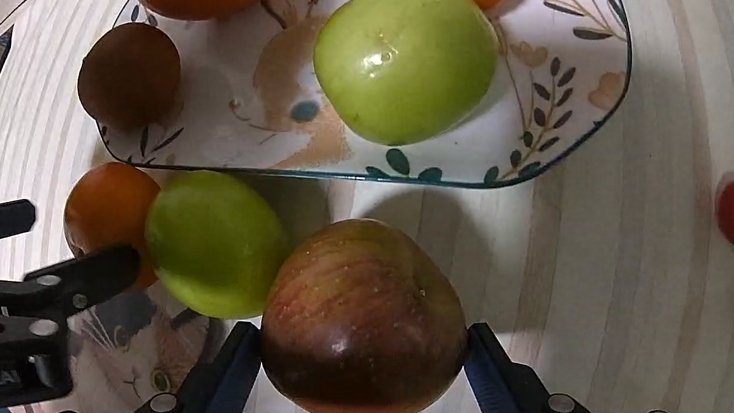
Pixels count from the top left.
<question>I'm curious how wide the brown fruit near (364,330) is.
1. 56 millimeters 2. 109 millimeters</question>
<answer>1.</answer>
